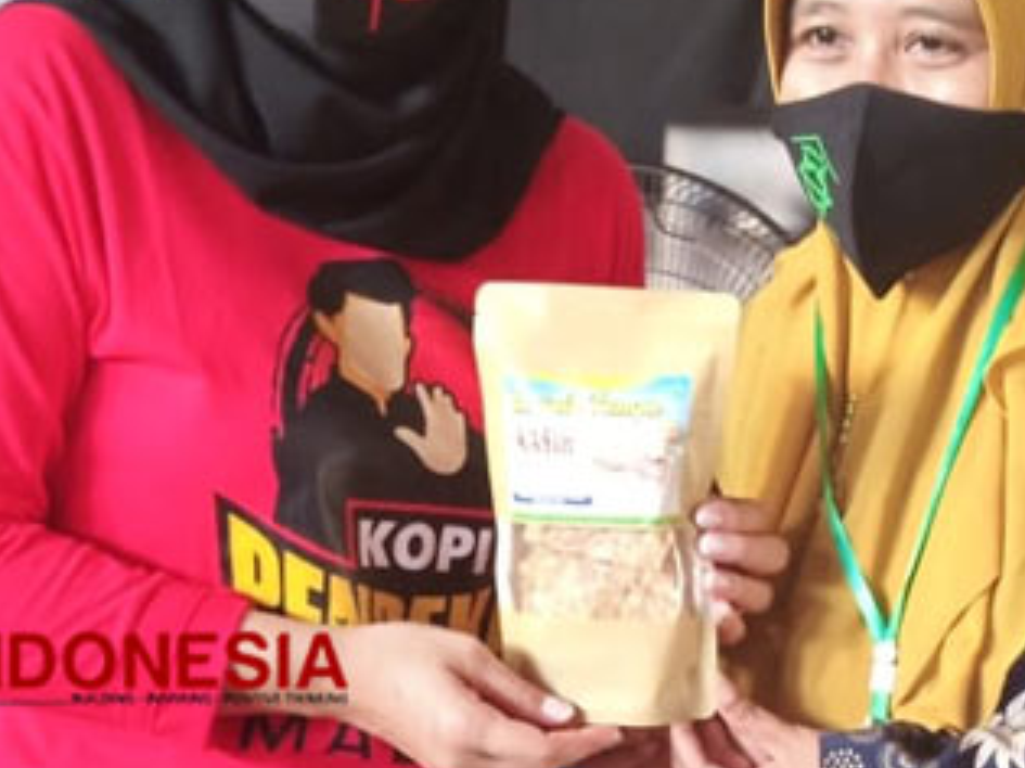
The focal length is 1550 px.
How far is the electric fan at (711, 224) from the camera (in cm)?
289.1
